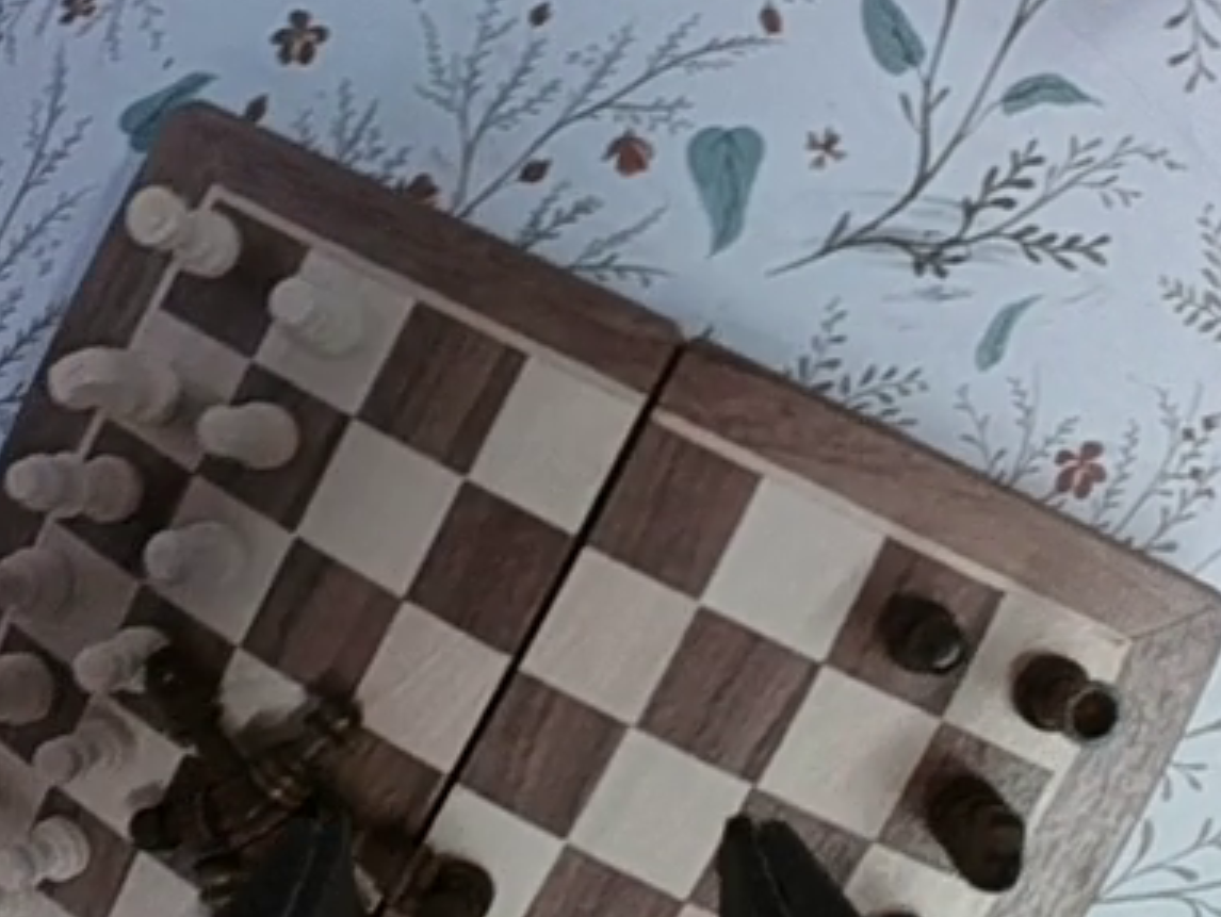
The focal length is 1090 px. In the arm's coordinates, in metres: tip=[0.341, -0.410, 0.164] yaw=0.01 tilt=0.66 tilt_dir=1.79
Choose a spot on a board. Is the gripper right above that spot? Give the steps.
Board: pixel (704, 682)
Where the gripper would land: (638, 681)
Gap right in the image ≈ 0.015 m
Gap up in the image ≈ 0.000 m
Image right, in the arm's axes = (cos(yaw), sin(yaw)) = (cos(0.01), sin(0.01)) = (1.000, 0.010)
Image up, in the arm's axes = (-sin(yaw), cos(yaw)) = (-0.010, 1.000)
Move = gap right × image right + gap up × image up = 0.015 × (1.000, 0.010) + 0.000 × (-0.010, 1.000) = (0.015, 0.000) m
Target = tip + move = (0.341, -0.410) + (0.015, 0.000) = (0.356, -0.410) m
Length of the move = √(0.015² + 0.000²) = 0.015 m
Lined up (within 0.02 m)? 0.015 < 0.02, so yes
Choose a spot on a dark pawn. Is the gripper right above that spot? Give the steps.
Dark pawn: pixel (973, 819)
Where the gripper would land: (638, 681)
Gap right in the image ≈ 0.068 m
Gap up in the image ≈ -0.027 m
Image right, in the arm's axes = (cos(yaw), sin(yaw)) = (cos(0.01), sin(0.01)) = (1.000, 0.010)
Image up, in the arm's axes = (-sin(yaw), cos(yaw)) = (-0.010, 1.000)
Move = gap right × image right + gap up × image up = 0.068 × (1.000, 0.010) + (-0.027) × (-0.010, 1.000) = (0.068, -0.026) m
Target = tip + move = (0.341, -0.410) + (0.068, -0.026) = (0.409, -0.436) m
Length of the move = √(0.068² + (-0.026)²) = 0.073 m
Lined up (within 0.02 m)? 0.073 ≥ 0.02, so no
